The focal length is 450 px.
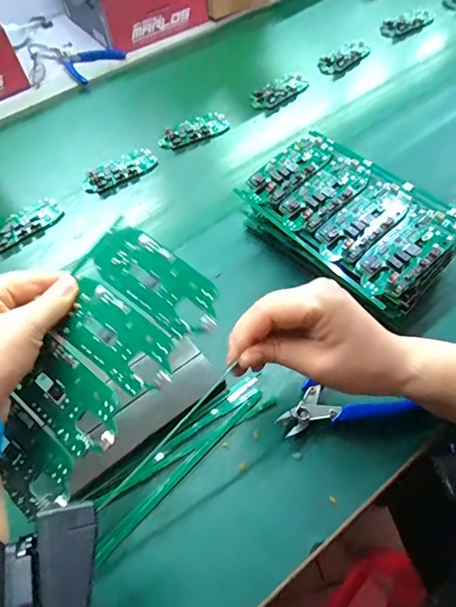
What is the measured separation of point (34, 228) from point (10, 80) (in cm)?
31.3

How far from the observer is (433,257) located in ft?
1.220

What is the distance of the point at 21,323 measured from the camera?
26.4 centimetres

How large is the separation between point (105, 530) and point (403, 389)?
234mm

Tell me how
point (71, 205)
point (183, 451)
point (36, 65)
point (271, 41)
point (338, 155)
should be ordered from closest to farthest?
point (183, 451), point (338, 155), point (71, 205), point (36, 65), point (271, 41)

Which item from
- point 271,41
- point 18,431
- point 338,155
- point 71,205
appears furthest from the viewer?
point 271,41

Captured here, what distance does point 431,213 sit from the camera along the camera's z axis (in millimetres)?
395

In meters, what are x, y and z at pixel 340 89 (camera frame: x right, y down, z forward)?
(0.299, -0.569, 1.190)

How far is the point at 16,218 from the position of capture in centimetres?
53.4

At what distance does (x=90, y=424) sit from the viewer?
284mm

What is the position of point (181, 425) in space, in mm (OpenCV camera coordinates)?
(-40, 104, 382)

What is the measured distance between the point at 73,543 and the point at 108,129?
0.696 metres

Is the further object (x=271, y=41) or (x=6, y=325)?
(x=271, y=41)

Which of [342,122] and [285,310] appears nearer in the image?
[285,310]

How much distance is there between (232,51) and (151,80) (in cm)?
18.7

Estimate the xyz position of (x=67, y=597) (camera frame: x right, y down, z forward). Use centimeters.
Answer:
(-7.9, 14.5, 22.1)

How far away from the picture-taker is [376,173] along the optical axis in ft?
1.406

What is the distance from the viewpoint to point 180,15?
2.424 ft

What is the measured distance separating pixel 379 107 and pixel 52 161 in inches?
20.47

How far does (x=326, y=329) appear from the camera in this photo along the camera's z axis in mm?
282

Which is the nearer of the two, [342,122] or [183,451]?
[183,451]

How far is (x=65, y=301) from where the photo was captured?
0.304m

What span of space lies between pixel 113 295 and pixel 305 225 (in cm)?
19.3
